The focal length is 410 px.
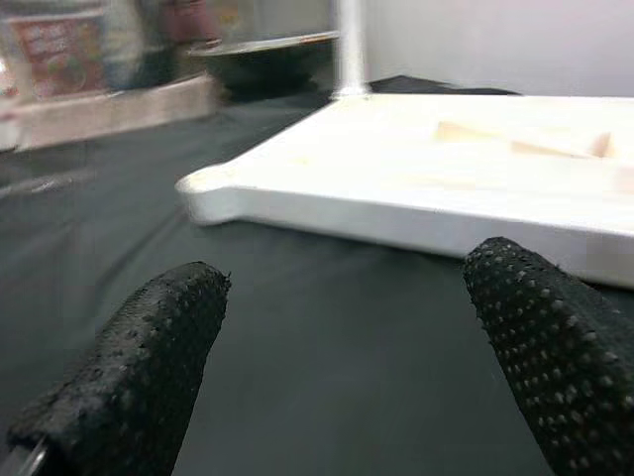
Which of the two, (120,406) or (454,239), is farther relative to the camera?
(454,239)

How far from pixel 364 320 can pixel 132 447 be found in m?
0.175

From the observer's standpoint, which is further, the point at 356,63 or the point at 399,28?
the point at 399,28

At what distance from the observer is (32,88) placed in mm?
961

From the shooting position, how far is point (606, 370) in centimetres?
5.8

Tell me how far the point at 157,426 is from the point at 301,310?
0.566 feet

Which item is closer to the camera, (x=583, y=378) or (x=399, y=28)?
(x=583, y=378)

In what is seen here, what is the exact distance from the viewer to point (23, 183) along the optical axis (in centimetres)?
45.5

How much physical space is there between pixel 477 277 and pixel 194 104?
3.822ft

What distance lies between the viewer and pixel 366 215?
0.978ft

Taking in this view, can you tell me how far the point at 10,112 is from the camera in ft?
3.036

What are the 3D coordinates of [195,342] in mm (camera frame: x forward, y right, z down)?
(79, -25, 21)

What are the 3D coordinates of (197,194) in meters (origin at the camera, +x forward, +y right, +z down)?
(0.330, -0.103, -0.036)

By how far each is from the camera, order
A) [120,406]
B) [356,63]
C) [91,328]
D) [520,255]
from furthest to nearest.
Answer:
[356,63] > [91,328] > [520,255] > [120,406]

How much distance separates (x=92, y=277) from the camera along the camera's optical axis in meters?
0.278

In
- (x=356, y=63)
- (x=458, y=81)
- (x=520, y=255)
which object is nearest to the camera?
(x=520, y=255)

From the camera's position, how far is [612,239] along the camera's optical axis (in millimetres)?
234

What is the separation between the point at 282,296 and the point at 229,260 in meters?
0.061

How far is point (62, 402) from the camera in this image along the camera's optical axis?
0.175ft

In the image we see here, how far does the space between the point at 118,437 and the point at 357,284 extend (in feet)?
0.674

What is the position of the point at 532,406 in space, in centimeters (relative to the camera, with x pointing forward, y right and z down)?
(7.3, 3.9, 3.1)

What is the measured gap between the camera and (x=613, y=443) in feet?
0.188

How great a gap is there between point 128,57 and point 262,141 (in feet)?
2.358
